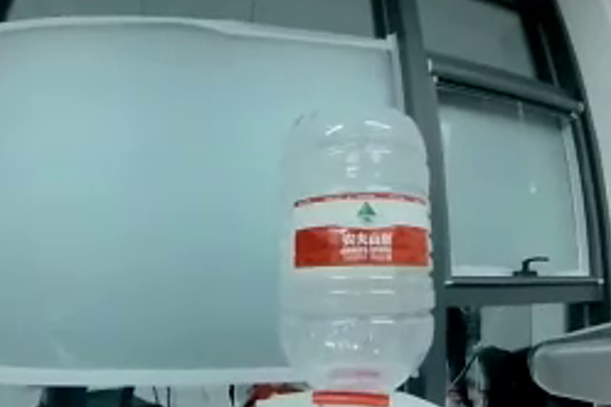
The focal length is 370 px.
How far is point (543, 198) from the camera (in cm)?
130.1
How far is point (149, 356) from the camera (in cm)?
101.5
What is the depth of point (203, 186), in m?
1.086
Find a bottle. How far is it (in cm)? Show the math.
Location: (358, 255)
Opposite edges: (357, 117), (357, 405)
Span in pixels = 405 - 117 = 288 px
Actual span: about 40.3 cm
Depth = focal length * actual span / span in pixels = 370 * 40.3 / 288 = 51.8 cm
